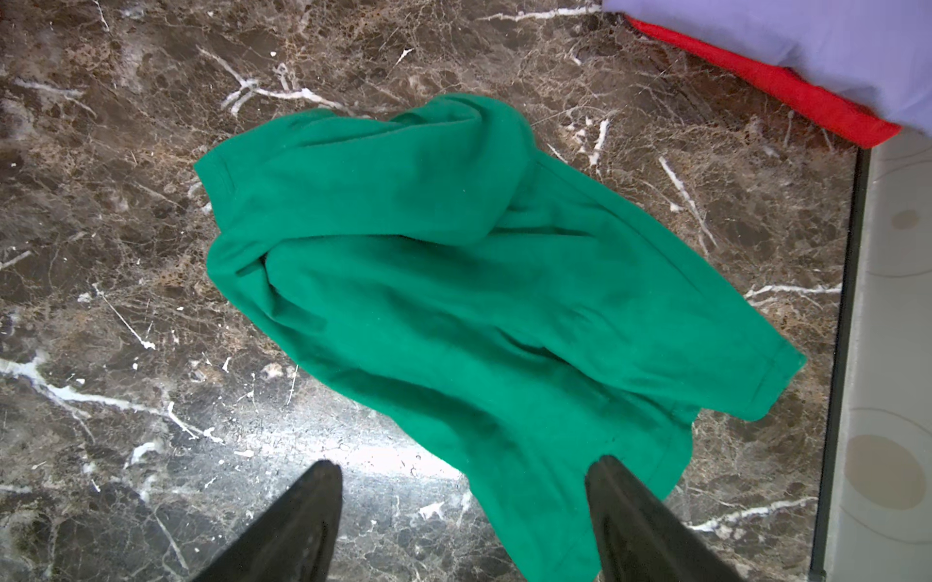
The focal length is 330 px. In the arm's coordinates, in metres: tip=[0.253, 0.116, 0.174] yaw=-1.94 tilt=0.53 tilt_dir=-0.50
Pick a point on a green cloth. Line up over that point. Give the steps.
Green cloth: pixel (451, 275)
Spot straight below the gripper: (452, 377)
Gap right in the picture: about -0.001 m
Gap up in the picture: about 0.068 m
Picture right, in the arm's axes = (cos(yaw), sin(yaw)) = (cos(-1.94), sin(-1.94)) = (-0.361, -0.933)
Picture up, in the arm's axes = (-sin(yaw), cos(yaw)) = (0.933, -0.361)
Move = gap right * picture right + gap up * picture up = -0.001 * (-0.361, -0.933) + 0.068 * (0.933, -0.361) = (0.064, -0.024) m
New position = tip + move = (0.253, 0.116) + (0.064, -0.024) = (0.317, 0.092) m
Distance to move = sqrt(0.064^2 + (-0.024)^2) = 0.068 m
Lined up to begin with (within 0.02 m)? 0.068 >= 0.02, so no
